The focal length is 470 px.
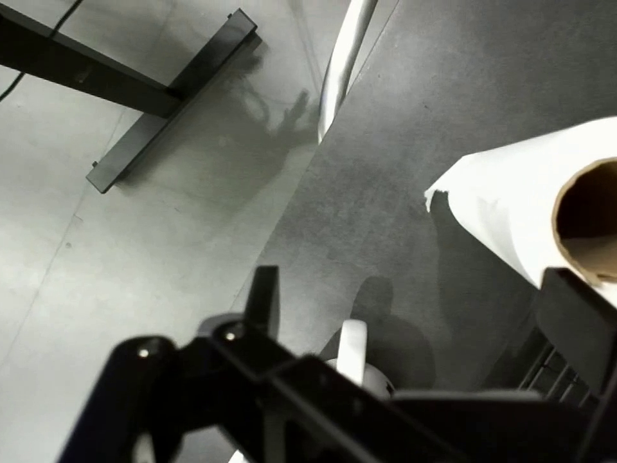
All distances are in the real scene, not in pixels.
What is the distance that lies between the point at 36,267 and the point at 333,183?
1294 mm

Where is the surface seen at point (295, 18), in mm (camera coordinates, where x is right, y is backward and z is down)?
(-34, -1237, -557)

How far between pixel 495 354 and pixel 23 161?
4.596ft

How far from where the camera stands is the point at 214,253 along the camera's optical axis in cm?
132.1

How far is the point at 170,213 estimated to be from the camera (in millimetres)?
1325

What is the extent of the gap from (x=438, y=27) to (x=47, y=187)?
1303 millimetres

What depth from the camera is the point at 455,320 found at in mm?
367

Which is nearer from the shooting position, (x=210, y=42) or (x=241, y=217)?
(x=210, y=42)

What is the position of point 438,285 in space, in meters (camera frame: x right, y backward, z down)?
(0.102, -0.367, 0.042)

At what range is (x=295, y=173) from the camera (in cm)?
127.7

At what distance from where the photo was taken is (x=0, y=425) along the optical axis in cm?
142.7

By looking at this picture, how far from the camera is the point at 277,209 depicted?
1.291m

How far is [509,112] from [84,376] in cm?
140.6

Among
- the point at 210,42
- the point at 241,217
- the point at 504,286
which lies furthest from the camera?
the point at 241,217

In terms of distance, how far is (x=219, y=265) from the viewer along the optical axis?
132.2cm

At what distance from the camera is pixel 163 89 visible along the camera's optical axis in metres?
1.129

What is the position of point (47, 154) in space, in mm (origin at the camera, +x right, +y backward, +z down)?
(-731, -1344, -215)

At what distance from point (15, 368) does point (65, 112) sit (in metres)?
0.758

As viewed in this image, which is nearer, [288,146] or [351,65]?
[351,65]

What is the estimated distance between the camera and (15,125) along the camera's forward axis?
134.5 centimetres

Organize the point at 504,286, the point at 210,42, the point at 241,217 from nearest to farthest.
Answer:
1. the point at 504,286
2. the point at 210,42
3. the point at 241,217

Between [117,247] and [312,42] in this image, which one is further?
[117,247]

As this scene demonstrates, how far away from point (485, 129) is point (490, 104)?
0.062ft
